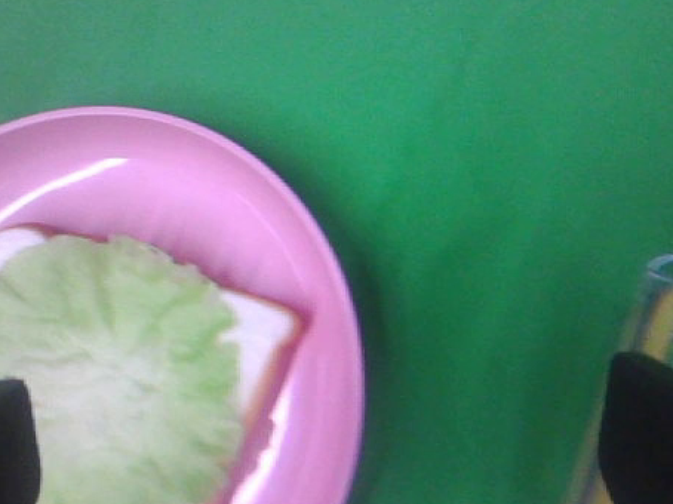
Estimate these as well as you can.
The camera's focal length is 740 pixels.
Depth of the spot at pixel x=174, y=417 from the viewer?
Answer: I'd estimate 25.6 centimeters.
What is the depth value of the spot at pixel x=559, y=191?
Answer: It's 28.6 centimeters away.
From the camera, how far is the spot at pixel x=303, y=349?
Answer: I'd estimate 27.2 centimeters.
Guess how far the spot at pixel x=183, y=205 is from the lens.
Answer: About 29.0 centimeters.
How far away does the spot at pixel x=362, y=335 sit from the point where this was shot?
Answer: Roughly 28.3 centimeters.
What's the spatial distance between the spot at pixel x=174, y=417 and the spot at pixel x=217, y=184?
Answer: Just about 8.8 centimeters.
